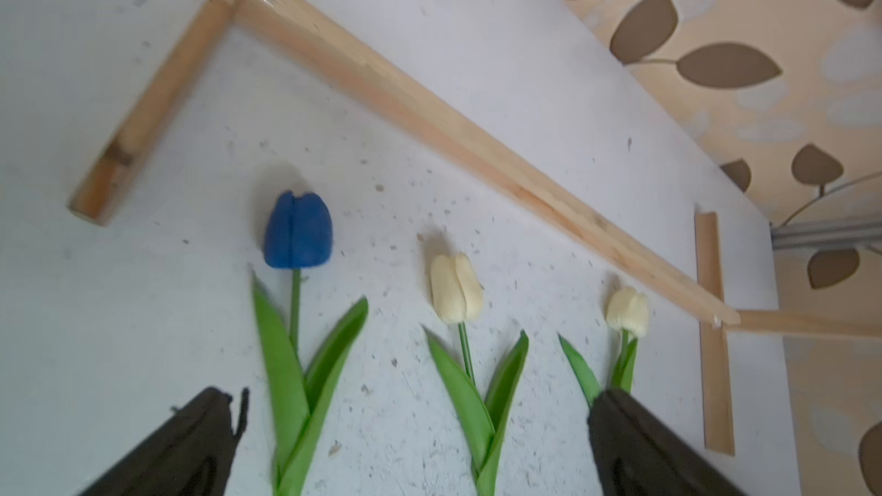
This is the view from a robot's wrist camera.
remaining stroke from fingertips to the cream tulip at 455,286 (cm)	13.1
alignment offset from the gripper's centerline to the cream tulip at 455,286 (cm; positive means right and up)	[2.7, -7.2]
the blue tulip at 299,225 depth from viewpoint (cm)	19.6
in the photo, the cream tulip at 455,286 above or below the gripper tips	above
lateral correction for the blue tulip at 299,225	left
